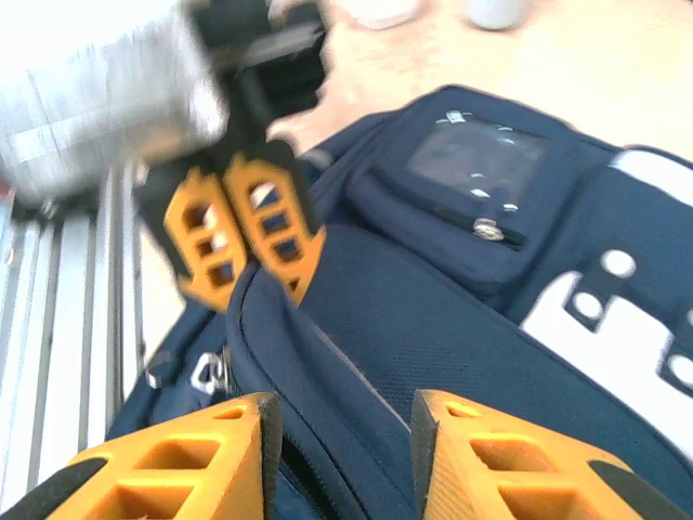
Could you tell me how far apart the surface at 376,95 and the backpack near 433,313 really are? No need to be exact.
=> 31 cm
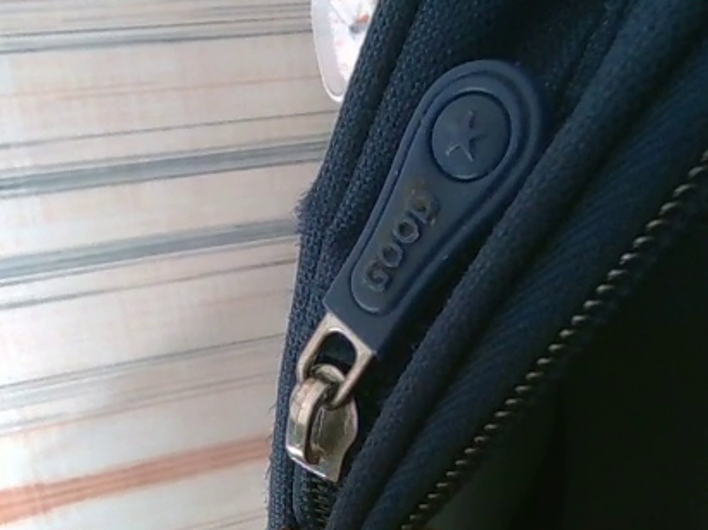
Could you tell me how far apart the surface at 150,436 and the surface at 362,403 really are? No need to be exact.
=> 65 cm
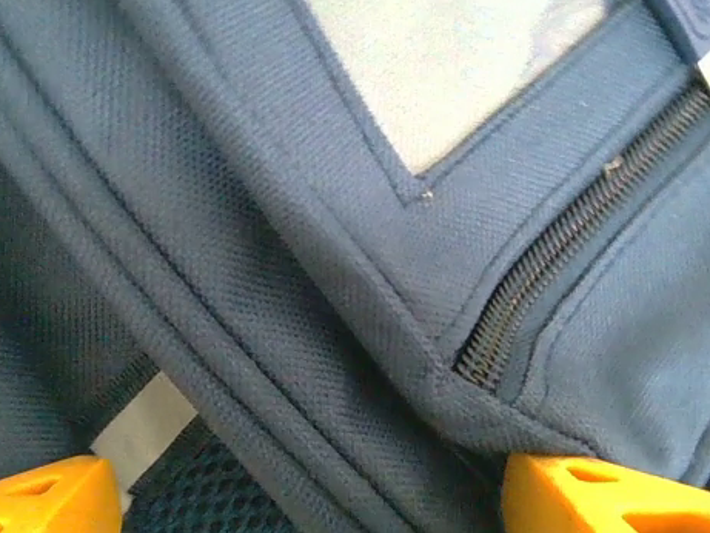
Could you tell me how far apart the small white tag near 145,432 and the dark zipper near 558,239 really are? No need to be exact.
=> 8 cm
